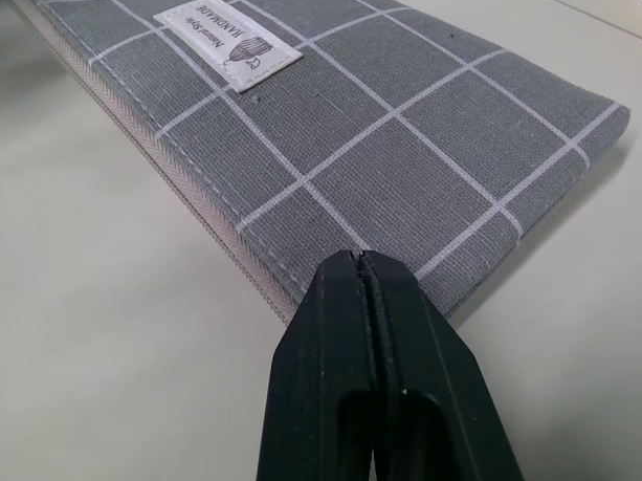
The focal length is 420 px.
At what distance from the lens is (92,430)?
0.091 meters

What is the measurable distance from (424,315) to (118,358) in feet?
0.249

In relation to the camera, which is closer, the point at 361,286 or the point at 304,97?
the point at 361,286

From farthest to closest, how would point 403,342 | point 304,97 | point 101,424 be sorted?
point 304,97, point 101,424, point 403,342

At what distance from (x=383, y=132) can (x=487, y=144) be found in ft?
0.101

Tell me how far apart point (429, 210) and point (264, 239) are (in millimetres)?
44

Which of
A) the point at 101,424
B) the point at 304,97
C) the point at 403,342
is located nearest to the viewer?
the point at 403,342

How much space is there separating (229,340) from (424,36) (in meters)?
0.125

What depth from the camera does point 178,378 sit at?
0.097m

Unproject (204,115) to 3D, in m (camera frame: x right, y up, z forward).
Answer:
(-0.034, 0.037, 0.121)

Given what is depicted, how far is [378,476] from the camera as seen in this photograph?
65mm

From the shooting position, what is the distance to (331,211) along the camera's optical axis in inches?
4.22

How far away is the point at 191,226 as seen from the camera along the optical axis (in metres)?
0.121

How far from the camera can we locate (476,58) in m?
0.145

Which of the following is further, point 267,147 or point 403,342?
point 267,147

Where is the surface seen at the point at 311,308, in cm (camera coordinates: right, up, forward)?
(-0.2, -1.2, 7.3)

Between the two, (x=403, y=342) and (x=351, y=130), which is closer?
(x=403, y=342)

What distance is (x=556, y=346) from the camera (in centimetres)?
10.3

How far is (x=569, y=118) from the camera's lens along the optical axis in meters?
0.130

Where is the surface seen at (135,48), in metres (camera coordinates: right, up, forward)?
(-0.062, 0.064, 0.135)

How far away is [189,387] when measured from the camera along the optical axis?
0.096 metres

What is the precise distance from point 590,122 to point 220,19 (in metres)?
0.128

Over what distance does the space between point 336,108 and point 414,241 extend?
49 millimetres
